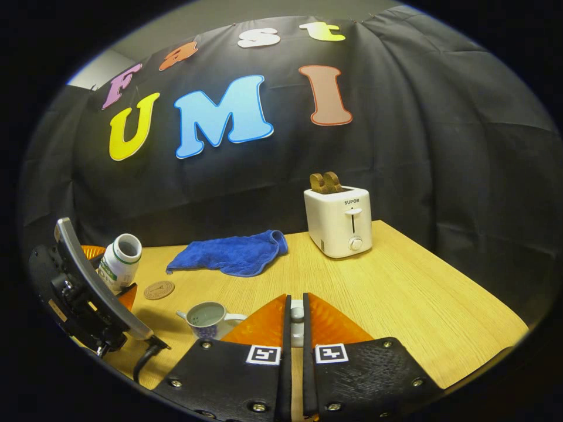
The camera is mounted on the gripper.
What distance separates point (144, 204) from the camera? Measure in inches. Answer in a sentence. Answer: The distance between the camera and point (144, 204) comes out to 25.8 inches.
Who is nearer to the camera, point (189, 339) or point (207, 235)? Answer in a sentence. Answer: When point (189, 339) and point (207, 235) are compared by distance to the camera, the closer is point (189, 339).
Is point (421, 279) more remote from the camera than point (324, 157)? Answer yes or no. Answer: no
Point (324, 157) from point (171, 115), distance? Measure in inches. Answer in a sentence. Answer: From point (324, 157) to point (171, 115) it is 26.1 inches.
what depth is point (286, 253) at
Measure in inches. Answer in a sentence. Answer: The range from the camera to point (286, 253) is 20.2 inches.
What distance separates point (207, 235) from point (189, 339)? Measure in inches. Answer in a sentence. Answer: The 3D distance between point (207, 235) and point (189, 339) comes to 20.7 inches.
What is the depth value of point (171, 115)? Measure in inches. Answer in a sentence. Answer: From the viewpoint of this photo, point (171, 115) is 23.1 inches away.
